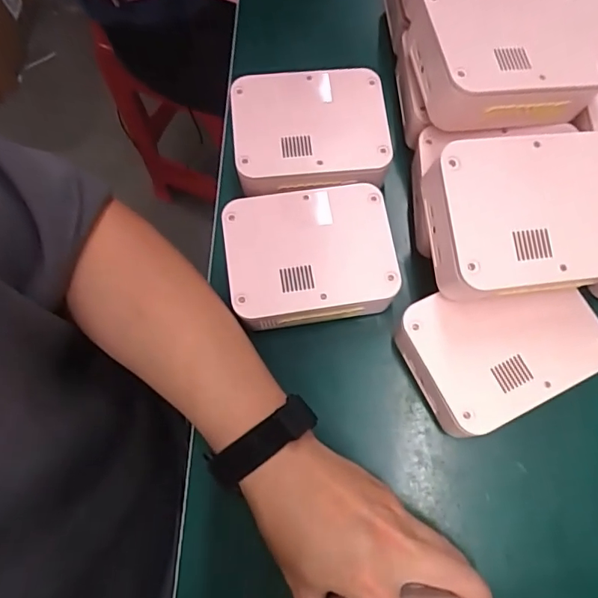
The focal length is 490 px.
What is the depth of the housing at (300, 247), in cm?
39.8
